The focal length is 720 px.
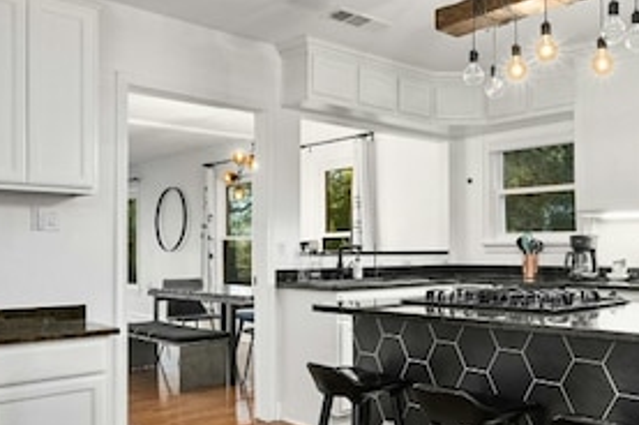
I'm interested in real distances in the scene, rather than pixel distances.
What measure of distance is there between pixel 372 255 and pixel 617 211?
2.26m

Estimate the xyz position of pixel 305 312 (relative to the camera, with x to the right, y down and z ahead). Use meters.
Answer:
(-0.07, 0.68, 4.86)

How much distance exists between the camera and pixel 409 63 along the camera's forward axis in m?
5.46

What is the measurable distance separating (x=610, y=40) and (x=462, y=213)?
12.1ft

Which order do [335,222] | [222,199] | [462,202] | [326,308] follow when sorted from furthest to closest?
[222,199], [335,222], [462,202], [326,308]

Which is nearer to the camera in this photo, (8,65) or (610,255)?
(8,65)

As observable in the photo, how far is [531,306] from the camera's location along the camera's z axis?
261 cm

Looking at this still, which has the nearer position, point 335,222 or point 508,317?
point 508,317

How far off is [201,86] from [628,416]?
3.52m

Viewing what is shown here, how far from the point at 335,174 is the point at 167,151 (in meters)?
3.58

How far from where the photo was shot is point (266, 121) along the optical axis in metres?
5.14

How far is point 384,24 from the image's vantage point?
4.58m

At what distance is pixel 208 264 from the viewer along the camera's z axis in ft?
32.9

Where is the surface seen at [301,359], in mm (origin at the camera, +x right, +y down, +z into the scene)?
(-105, 993, 4878)

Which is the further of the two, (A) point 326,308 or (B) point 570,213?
(B) point 570,213

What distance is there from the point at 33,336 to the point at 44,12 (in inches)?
63.2

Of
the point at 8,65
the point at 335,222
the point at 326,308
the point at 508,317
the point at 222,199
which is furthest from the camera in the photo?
the point at 222,199

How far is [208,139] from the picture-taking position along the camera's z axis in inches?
378

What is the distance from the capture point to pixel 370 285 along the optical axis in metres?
4.86

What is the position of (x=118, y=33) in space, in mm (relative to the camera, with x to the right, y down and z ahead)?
(-1119, -1021, 4535)

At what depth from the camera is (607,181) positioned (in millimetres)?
4577

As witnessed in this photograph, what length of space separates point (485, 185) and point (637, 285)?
2.06 metres

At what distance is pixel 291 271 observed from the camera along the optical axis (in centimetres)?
511
